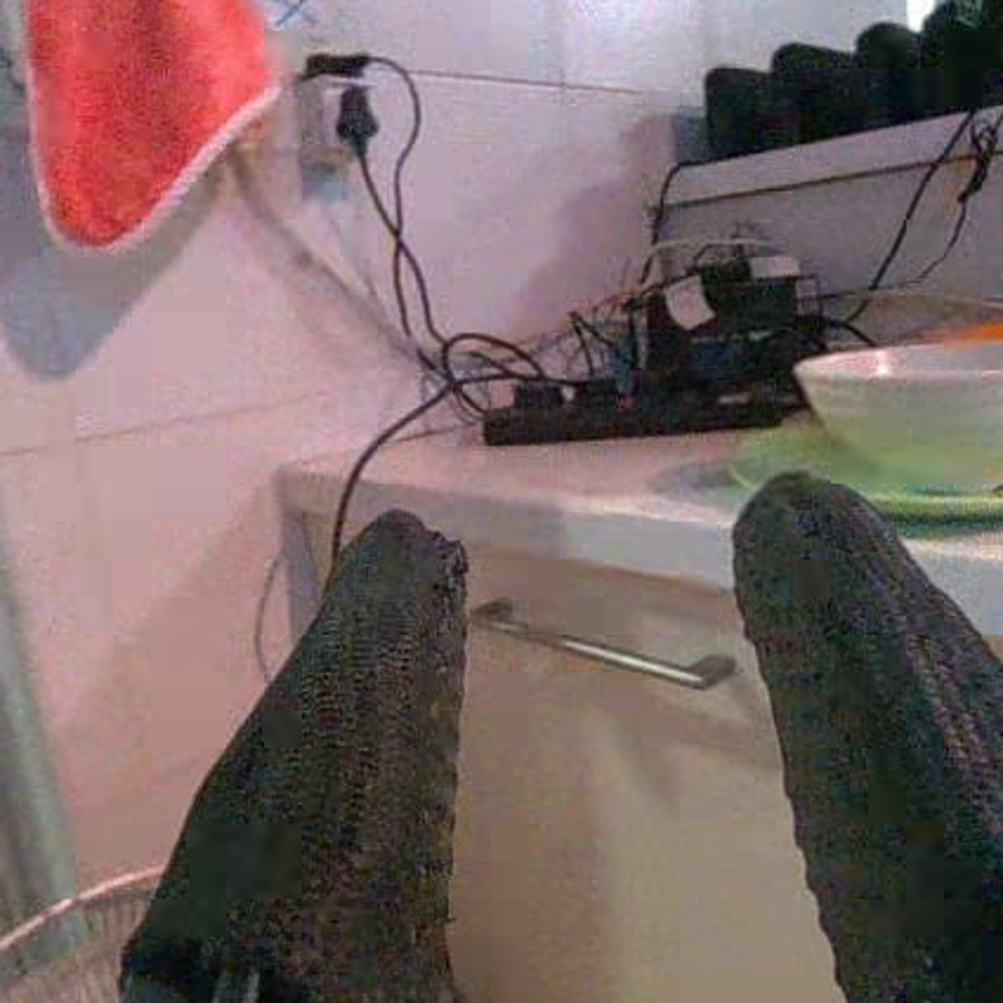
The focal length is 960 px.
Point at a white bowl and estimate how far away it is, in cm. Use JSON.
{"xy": [961, 414], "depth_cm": 43.2}
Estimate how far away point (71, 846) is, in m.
0.716
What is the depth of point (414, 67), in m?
0.863
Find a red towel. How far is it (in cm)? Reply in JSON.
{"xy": [154, 71], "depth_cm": 59.7}
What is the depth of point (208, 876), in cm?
6.0
